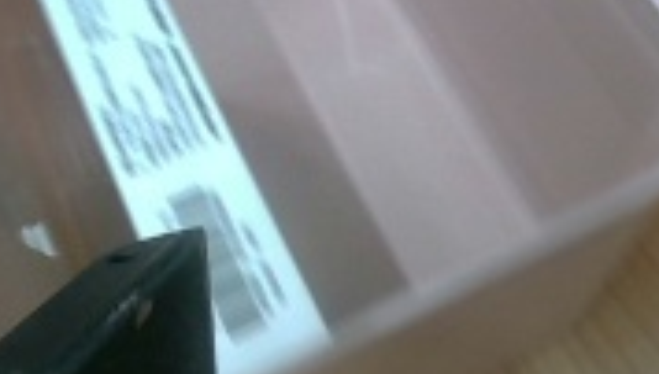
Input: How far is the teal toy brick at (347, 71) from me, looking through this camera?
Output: I can't answer that: there isn't a teal toy brick in the photo.
Input: Range to the carton at (168, 112)?
Output: 7.8 inches
